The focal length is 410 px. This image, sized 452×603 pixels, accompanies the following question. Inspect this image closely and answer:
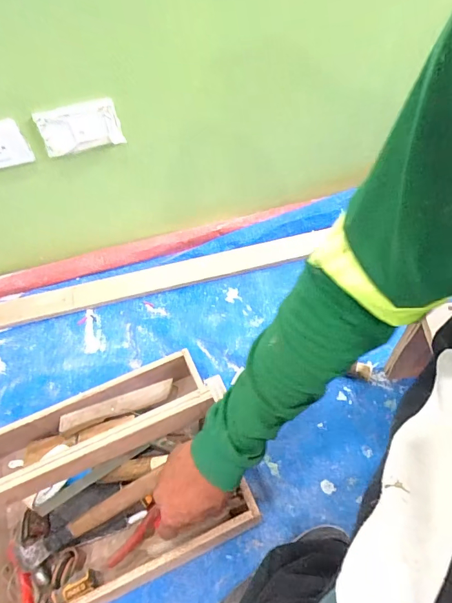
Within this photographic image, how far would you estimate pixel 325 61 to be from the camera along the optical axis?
751mm

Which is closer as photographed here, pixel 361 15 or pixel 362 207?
pixel 362 207

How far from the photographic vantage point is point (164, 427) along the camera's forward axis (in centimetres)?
51.2

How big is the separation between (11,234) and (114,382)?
0.351m

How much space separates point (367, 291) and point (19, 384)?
0.658 meters

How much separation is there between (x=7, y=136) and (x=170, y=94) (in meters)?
0.259

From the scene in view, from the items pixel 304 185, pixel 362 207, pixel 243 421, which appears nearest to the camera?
pixel 362 207

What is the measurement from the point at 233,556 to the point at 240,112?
72.7 centimetres

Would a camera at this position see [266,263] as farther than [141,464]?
Yes

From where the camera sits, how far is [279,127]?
83.1 centimetres

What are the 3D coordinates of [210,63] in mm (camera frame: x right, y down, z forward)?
(-24, -374, 651)

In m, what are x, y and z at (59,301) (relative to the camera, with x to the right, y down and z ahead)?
(-0.328, 0.001, 0.816)

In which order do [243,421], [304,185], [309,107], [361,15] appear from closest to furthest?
[243,421] < [361,15] < [309,107] < [304,185]

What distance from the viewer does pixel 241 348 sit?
0.755 m

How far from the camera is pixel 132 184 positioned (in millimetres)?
768

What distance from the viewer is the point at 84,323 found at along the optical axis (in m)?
0.811

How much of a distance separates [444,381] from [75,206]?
674 mm

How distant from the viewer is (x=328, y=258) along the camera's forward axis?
13.67 inches

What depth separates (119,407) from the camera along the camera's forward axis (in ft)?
2.109

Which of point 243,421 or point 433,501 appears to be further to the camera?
point 243,421

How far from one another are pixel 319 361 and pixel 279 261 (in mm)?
496

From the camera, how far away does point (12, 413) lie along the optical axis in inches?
27.97

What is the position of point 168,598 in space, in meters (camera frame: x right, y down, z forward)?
(-0.077, 0.401, 0.560)
